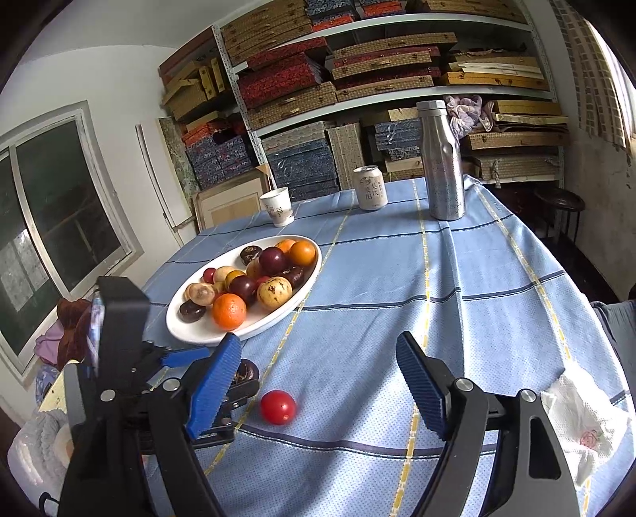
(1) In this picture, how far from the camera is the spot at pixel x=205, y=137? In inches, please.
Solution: 55.6 inches
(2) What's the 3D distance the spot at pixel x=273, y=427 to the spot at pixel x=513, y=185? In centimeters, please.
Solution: 151.7 centimeters
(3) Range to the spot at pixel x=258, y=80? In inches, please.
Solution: 39.3 inches
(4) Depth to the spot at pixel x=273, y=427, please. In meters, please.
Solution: 0.177 meters
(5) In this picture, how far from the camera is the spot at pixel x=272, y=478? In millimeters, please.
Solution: 135 millimeters
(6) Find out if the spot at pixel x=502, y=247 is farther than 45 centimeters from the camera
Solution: No
